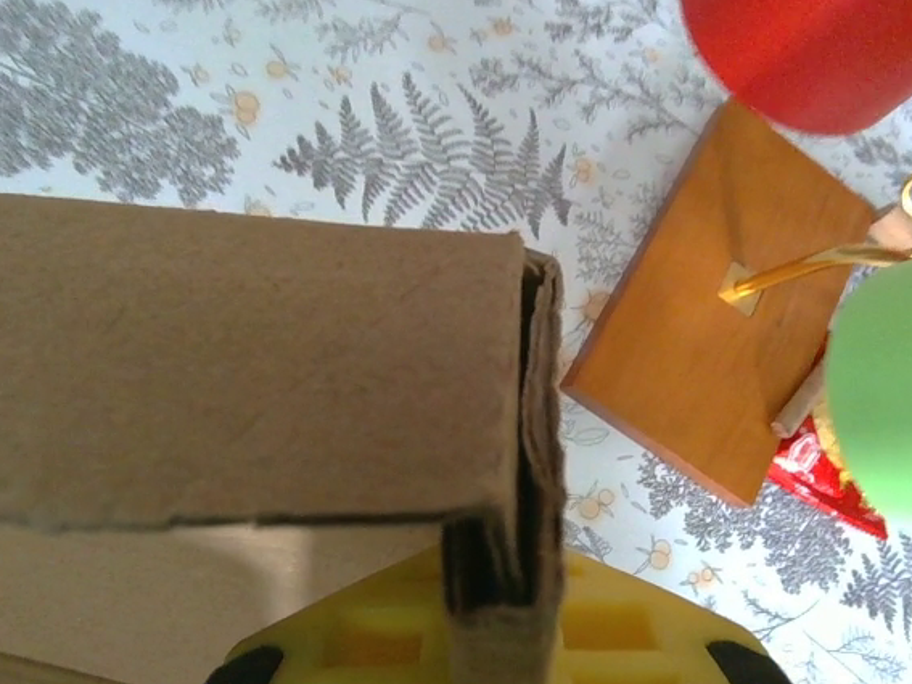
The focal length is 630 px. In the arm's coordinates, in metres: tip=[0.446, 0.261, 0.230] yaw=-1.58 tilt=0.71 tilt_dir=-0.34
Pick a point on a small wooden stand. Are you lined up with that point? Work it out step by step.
Small wooden stand: at (692, 374)
Where the gripper would land if lowered vertically: (365, 511)
Offset right in the picture ~ 0.169 m
Offset up in the picture ~ 0.067 m
Picture right, in the arm's axes = (cos(yaw), sin(yaw)) = (cos(-1.58), sin(-1.58)) = (-0.009, -1.000)
Picture up, in the arm's axes = (-sin(yaw), cos(yaw)) = (1.000, -0.009)
Move = offset right * picture right + offset up * picture up = 0.169 * (-0.009, -1.000) + 0.067 * (1.000, -0.009) = (0.065, -0.170) m
Goal = tip + move = (0.446, 0.261) + (0.065, -0.170) = (0.511, 0.091) m
Distance to move = sqrt(0.065**2 + (-0.170)**2) = 0.182 m
Lined up (within 0.02 m)? 0.182 >= 0.02, so no
